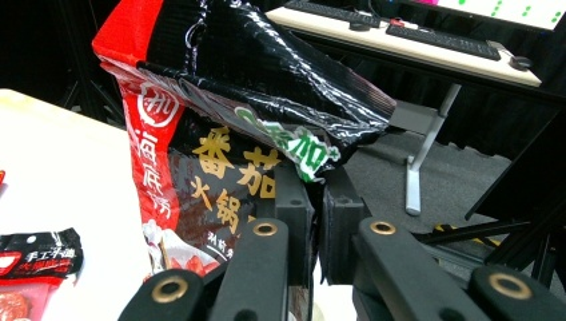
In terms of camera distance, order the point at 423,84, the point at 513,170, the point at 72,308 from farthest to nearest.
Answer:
the point at 423,84 > the point at 513,170 > the point at 72,308

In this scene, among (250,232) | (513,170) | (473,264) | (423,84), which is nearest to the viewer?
(250,232)

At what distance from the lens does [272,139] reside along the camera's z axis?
90 millimetres

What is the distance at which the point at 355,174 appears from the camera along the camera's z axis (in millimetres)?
1649

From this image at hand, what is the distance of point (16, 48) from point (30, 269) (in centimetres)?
130.6

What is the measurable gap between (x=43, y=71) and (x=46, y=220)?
128.7 centimetres

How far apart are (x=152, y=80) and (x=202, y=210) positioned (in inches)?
2.45

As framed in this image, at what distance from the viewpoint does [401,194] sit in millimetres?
1565

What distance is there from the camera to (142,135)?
0.476 ft

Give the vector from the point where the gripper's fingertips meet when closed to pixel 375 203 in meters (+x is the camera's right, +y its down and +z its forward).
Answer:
(0.466, 0.215, 1.363)

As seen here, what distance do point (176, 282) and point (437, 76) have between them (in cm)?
107.3

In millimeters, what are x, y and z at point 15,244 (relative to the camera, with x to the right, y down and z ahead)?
(-291, 91, 315)

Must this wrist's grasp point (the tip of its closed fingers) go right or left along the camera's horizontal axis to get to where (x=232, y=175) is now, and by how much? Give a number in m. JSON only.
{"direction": "left", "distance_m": 0.029}

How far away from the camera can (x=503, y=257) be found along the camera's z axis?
1152 mm

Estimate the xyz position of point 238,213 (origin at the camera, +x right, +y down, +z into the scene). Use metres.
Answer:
(-0.018, 0.022, 0.121)

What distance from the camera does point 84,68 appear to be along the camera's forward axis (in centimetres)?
134.8

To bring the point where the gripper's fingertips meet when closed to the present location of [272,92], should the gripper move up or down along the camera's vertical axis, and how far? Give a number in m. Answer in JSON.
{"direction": "up", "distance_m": 0.027}

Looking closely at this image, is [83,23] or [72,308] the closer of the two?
[72,308]

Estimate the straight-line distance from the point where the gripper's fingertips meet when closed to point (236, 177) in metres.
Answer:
0.03

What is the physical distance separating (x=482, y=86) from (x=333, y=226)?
1.07m

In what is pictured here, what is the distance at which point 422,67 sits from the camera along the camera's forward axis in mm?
954

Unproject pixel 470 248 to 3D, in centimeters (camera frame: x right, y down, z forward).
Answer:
(86.6, 40.4, 132.6)

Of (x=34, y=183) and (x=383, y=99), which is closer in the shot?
(x=383, y=99)

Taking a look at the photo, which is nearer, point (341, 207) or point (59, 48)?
point (341, 207)

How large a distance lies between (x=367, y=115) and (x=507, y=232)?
135.8 centimetres

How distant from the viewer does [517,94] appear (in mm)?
897

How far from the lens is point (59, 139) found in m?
0.48
